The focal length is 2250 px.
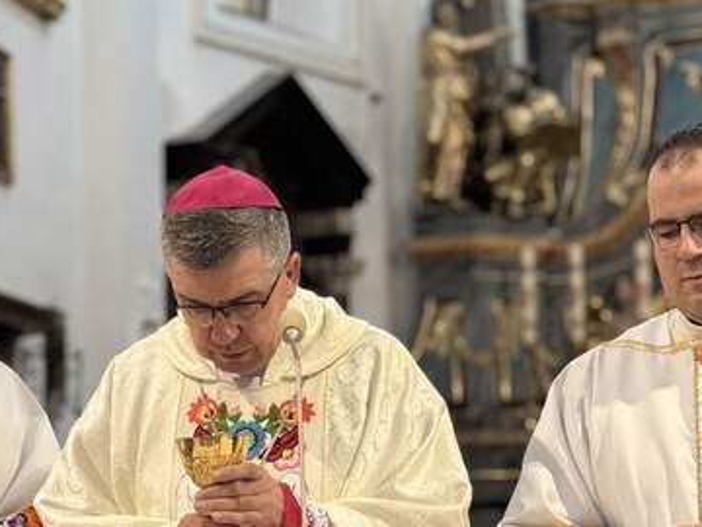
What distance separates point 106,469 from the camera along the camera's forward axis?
4.33m

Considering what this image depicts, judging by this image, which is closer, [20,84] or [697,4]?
[20,84]

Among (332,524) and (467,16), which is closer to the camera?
(332,524)

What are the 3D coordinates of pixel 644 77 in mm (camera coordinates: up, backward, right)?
(1429, -17513, 2251)

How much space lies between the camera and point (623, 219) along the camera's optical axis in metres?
17.0

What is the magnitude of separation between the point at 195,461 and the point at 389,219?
45.7 feet

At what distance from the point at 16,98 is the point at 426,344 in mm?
5137

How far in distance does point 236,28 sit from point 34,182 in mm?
3789

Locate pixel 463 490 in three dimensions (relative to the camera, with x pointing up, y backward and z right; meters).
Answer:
(-0.42, -4.19, 0.21)

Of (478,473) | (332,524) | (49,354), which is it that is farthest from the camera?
(478,473)

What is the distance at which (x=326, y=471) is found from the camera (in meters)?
4.26

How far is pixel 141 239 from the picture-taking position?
13.8m

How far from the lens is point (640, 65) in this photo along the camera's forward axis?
57.5ft

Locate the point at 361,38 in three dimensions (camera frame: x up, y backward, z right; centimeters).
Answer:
(176, -1775, 8)

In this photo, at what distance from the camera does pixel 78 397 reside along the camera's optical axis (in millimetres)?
13044

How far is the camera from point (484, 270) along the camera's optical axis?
55.7 feet

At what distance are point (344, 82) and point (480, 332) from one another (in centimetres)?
229

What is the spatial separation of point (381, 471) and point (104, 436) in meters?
0.55

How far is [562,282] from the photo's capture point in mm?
17207

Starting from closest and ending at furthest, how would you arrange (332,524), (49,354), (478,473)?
(332,524), (49,354), (478,473)

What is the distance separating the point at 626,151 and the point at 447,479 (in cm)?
1336

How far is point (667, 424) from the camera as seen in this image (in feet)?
14.1

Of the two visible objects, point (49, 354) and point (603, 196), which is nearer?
point (49, 354)
